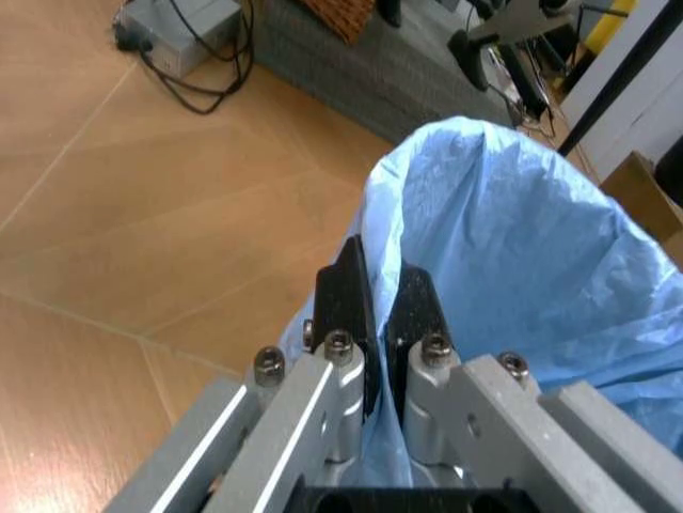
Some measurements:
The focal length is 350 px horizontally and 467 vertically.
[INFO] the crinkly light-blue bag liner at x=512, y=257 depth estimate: 19.4 cm.
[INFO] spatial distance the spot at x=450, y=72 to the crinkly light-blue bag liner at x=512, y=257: 95.9 cm.
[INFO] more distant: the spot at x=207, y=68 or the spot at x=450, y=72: The spot at x=450, y=72.
